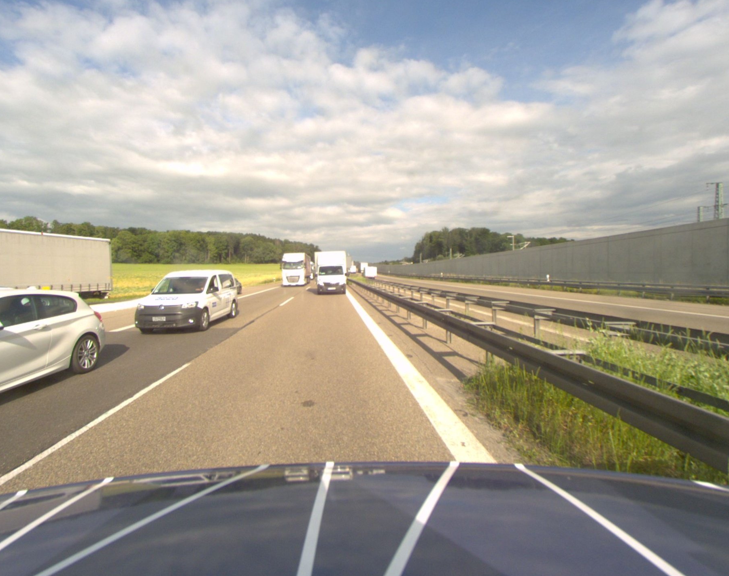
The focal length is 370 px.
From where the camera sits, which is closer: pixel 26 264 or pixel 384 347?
pixel 384 347

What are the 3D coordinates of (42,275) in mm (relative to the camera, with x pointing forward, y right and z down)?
(17239, -16476, -616)

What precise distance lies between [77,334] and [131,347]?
128 inches

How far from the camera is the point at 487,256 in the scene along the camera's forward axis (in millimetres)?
58954

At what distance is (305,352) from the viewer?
7.72 metres

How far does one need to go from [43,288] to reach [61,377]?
56.0ft

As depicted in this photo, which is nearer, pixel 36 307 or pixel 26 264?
pixel 36 307

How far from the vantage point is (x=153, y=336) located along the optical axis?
9.89 metres

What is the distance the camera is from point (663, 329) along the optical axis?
11.2m

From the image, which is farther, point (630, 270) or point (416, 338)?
point (630, 270)

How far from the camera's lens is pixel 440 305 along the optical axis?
18126 millimetres

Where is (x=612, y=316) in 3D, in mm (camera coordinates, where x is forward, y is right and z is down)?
(14470, 8926, 1012)

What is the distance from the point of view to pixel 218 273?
12.1 metres

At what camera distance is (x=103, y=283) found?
20789 mm

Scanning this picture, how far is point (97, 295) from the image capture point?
20840 millimetres

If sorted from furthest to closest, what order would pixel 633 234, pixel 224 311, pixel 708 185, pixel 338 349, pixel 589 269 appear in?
pixel 708 185 > pixel 589 269 > pixel 633 234 > pixel 224 311 > pixel 338 349

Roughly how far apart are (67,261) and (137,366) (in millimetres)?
17206

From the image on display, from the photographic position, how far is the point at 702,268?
27215 millimetres

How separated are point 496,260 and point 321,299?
40752 millimetres

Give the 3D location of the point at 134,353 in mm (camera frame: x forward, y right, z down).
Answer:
(7777, -5162, 1467)

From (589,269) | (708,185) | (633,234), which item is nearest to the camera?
(633,234)

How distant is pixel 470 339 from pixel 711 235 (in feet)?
98.9

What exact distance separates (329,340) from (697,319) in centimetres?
1276
